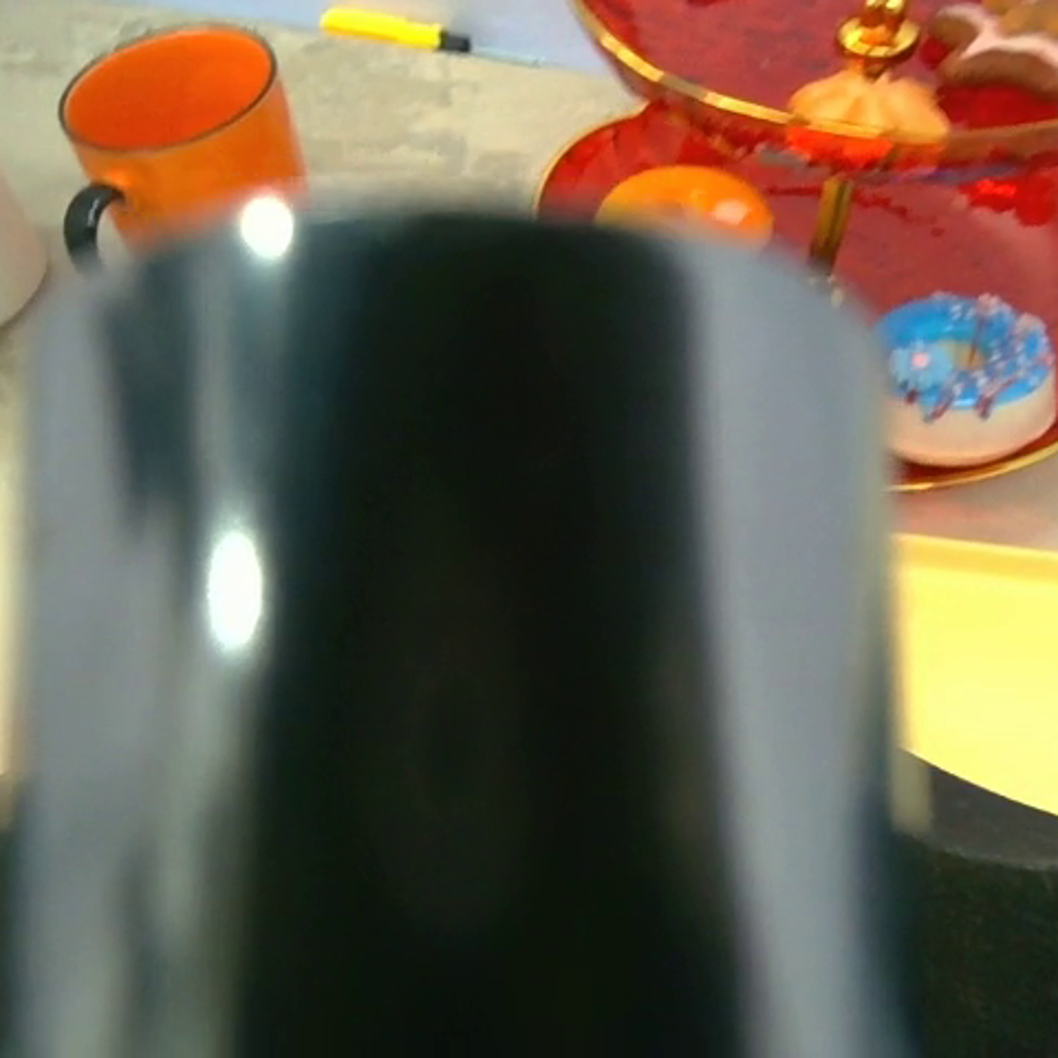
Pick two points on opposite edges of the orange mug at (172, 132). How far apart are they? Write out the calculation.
Physical span: about 8.1 cm
Edges: (82, 163), (285, 95)
Span in the image = sqrt((285 - 82)^2 + (163 - 95)^2) = 214 px
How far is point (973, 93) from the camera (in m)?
0.275
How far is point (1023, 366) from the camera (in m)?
0.316
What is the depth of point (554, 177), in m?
0.395
